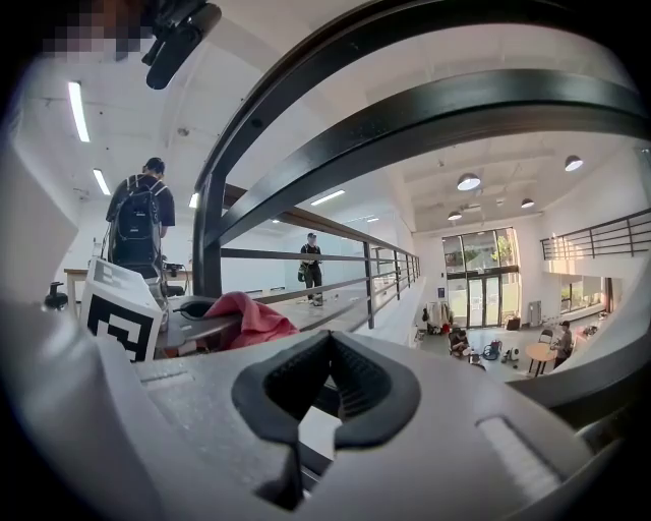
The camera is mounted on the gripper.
Depth-wise, the cloth at (249, 317) exceeds the spot at pixel (343, 150) by 3 in.
The spot at pixel (226, 158) has a depth from the camera of 10 in.
Along the viewing axis, the spot at pixel (203, 219) lies beyond the spot at pixel (360, 118) by 8 in.
Going straight from the cloth at (249, 317) to the spot at pixel (360, 118) covers 8 in.
The distance between the lens and the spot at pixel (195, 278) is 14 in.
From where the picture was taken, the spot at pixel (302, 158) is about 4 in away.
The photo places the spot at pixel (189, 302) at a depth of 6 in.
